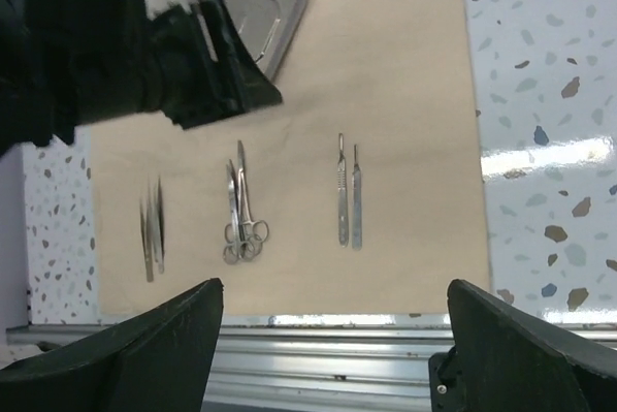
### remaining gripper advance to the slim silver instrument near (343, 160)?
Approximately 30.7 cm.

